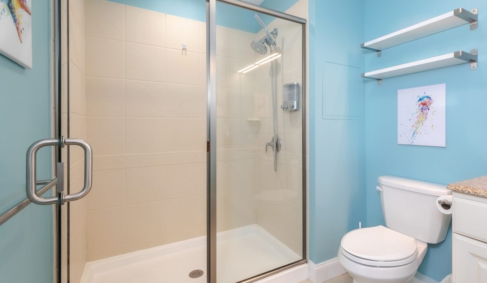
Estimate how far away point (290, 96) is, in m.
1.783
